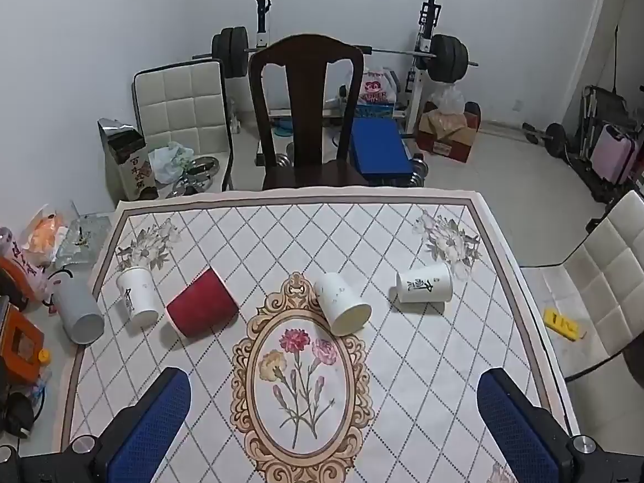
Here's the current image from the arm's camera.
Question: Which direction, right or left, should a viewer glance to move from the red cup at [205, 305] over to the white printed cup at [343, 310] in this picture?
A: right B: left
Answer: A

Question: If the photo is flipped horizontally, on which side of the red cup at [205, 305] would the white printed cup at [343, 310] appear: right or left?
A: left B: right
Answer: A

